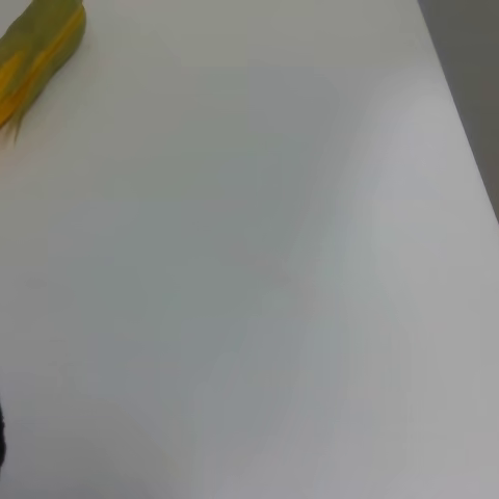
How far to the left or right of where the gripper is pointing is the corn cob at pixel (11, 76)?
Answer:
For the corn cob at pixel (11, 76): 168 mm left.
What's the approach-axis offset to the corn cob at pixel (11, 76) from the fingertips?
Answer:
Around 397 mm forward.
